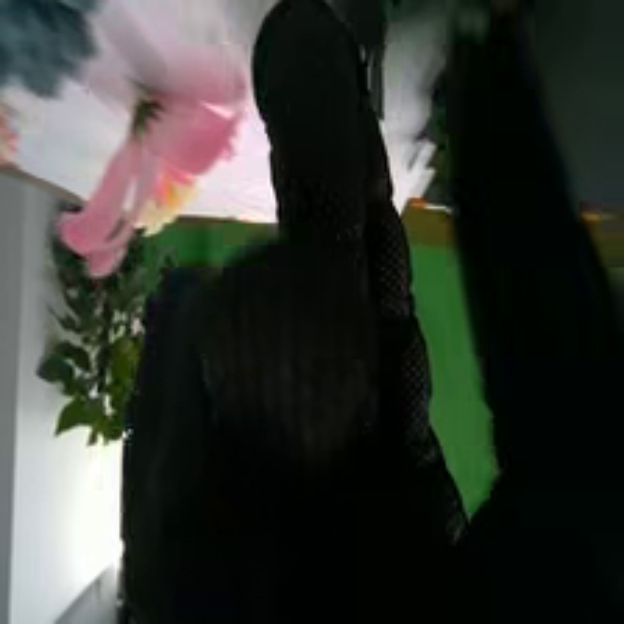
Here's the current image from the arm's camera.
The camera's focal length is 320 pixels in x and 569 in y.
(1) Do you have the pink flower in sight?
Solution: yes
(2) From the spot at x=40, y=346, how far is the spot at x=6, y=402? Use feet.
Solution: 0.9ft
